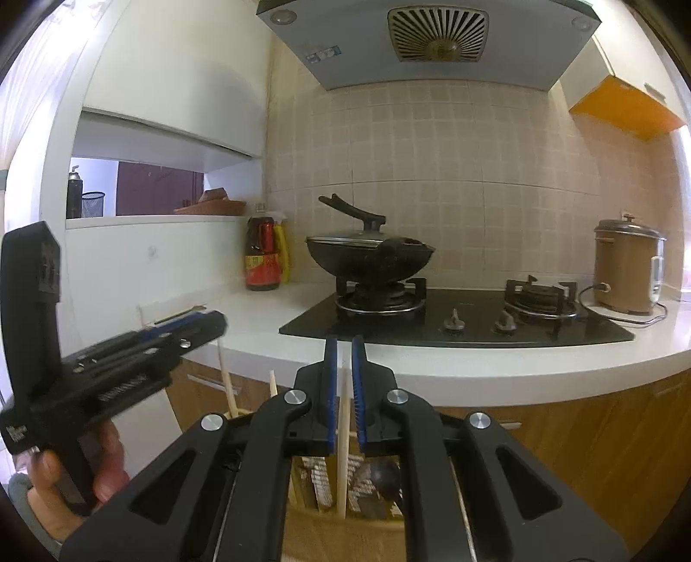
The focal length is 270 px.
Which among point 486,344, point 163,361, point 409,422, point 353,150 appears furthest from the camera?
point 353,150

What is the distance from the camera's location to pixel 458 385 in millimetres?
301

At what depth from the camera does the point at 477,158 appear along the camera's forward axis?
74.4 cm

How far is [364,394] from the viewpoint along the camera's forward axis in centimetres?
8.3

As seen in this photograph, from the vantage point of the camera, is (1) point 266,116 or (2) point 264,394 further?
(1) point 266,116

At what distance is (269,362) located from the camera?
38.1 centimetres

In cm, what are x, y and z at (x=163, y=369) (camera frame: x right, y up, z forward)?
(-8.5, -4.1, 9.9)

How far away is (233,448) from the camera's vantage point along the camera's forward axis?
6.0cm

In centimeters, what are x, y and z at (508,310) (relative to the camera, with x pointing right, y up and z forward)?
(37.7, -6.6, 52.0)

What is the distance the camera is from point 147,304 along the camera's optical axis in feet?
1.661

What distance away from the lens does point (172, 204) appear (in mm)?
1160

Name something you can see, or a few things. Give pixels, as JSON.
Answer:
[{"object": "chopstick", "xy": [343, 437]}, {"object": "holder", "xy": [346, 536]}]

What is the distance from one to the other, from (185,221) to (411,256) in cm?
58.8

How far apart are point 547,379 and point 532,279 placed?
0.436m

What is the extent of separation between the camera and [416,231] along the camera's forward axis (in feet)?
2.798

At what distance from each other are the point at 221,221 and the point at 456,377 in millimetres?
772

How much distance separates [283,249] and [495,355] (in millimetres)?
786

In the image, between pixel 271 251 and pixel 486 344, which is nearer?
pixel 486 344
